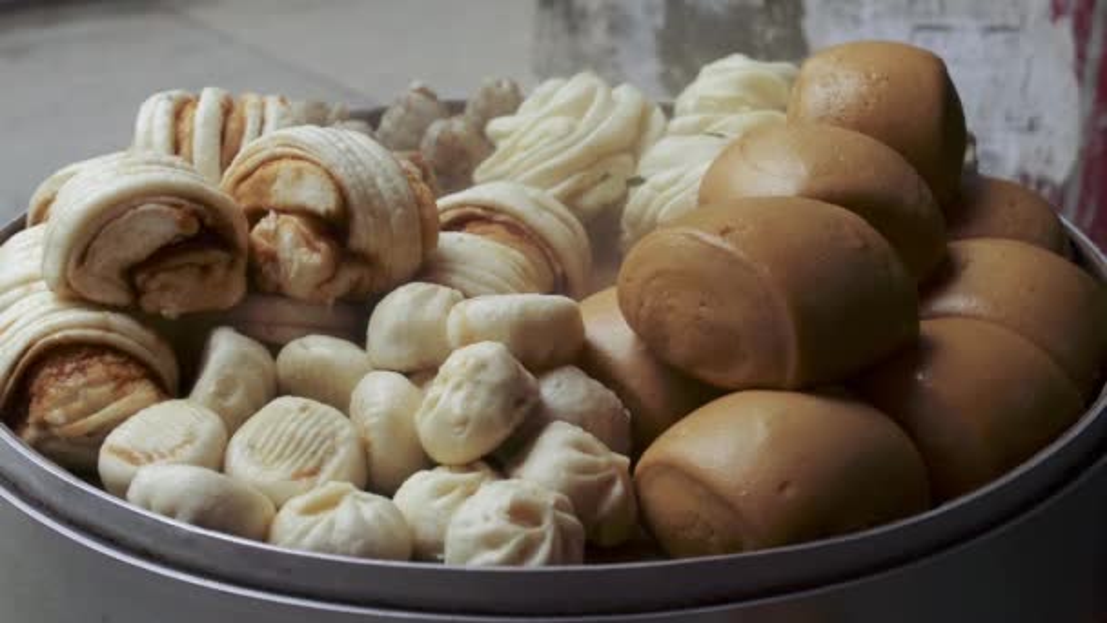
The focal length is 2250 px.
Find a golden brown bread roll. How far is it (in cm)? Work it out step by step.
Pixel: (769, 292)
Edges: (619, 288), (914, 299)
Size in the image = sqrt((914 - 619)**2 + (299 - 288)**2) = 295 px
Physical size ~ 9.4 cm
Depth = focal length * physical size / size in the image = 2250 * 9.4 / 295 = 71.7 cm
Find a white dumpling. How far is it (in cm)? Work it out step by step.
Pixel: (203, 500)
Edges: (132, 481), (272, 518)
Size in the image = sqrt((272 - 132)**2 + (518 - 481)**2) = 145 px
Physical size ~ 4.4 cm
Depth = focal length * physical size / size in the image = 2250 * 4.4 / 145 = 68.3 cm
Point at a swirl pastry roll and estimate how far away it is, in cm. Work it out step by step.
Pixel: (332, 214)
Edges: (224, 177), (432, 250)
Size in the image = sqrt((432 - 224)**2 + (250 - 177)**2) = 220 px
Physical size ~ 7.6 cm
Depth = focal length * physical size / size in the image = 2250 * 7.6 / 220 = 77.7 cm
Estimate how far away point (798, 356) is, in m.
0.707
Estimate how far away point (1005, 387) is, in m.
0.728
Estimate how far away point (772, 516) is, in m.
0.678
